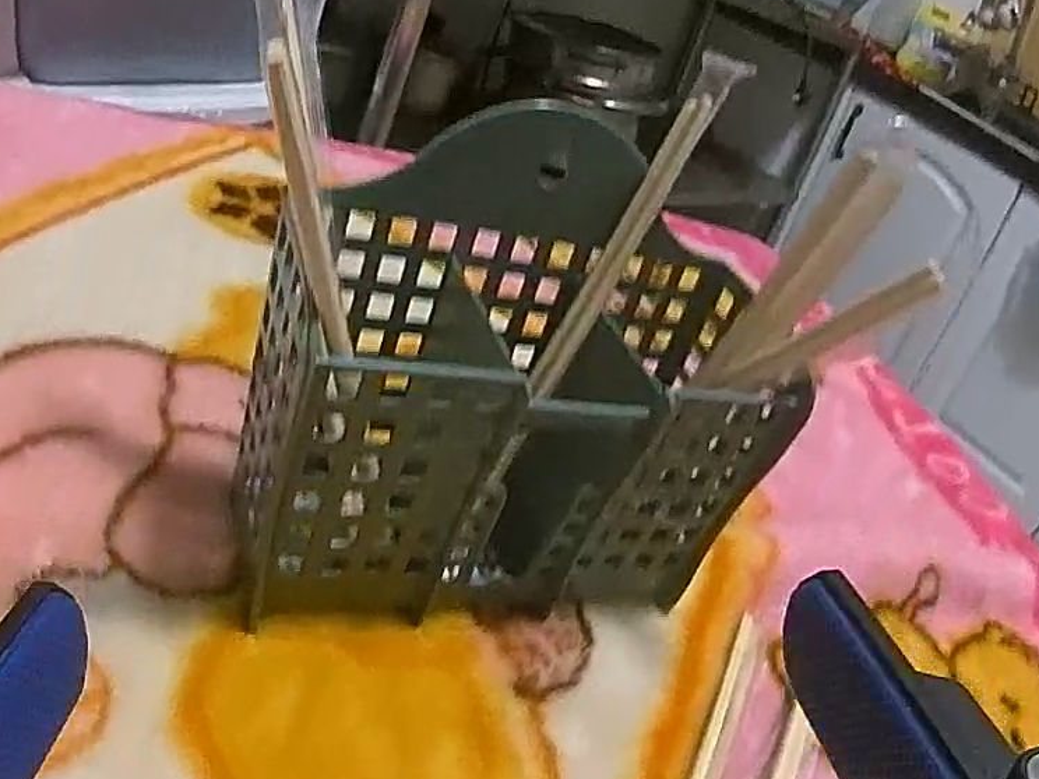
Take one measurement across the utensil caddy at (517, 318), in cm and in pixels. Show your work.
True span ≈ 17.6 cm
Edge pixels: (507, 106), (532, 609)
Apparent span = √((532 - 507)² + (609 - 106)²) = 504 px
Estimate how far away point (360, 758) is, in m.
0.23
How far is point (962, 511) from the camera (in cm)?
46.0
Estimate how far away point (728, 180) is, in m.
1.55
